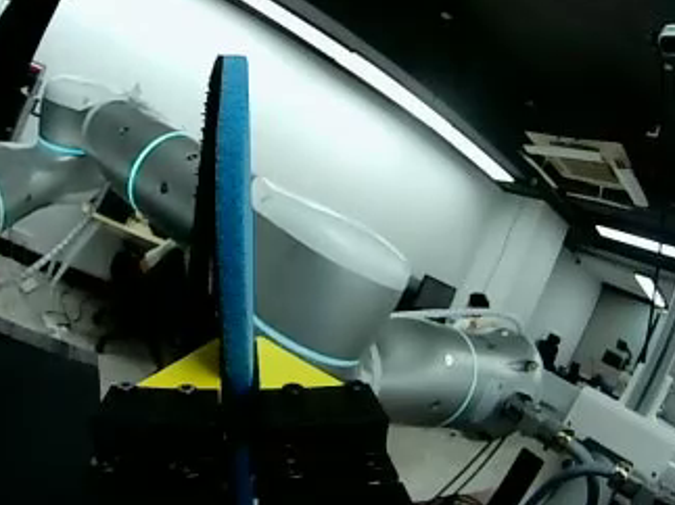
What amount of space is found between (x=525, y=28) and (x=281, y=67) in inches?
78.33

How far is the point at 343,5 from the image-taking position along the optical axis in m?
2.977

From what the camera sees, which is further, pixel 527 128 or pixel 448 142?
pixel 448 142

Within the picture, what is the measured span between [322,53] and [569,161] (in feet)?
7.543

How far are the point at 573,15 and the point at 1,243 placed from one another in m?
4.374

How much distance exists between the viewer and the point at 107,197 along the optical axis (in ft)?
8.119

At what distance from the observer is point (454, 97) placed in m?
3.733

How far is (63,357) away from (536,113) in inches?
171.78

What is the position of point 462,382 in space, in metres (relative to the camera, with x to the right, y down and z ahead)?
(0.137, 0.141, 0.447)

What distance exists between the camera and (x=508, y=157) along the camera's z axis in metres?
4.289

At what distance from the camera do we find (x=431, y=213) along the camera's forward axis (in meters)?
4.424

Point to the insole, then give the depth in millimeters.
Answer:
(233, 266), 86 millimeters

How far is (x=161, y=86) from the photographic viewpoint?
2.783 metres

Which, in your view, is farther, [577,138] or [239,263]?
[577,138]

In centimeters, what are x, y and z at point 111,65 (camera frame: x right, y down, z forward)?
(-153.6, -127.0, 255.2)

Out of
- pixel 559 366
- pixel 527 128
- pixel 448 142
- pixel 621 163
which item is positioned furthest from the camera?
pixel 559 366

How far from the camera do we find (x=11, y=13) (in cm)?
146.2

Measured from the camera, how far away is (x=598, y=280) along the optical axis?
5.872m
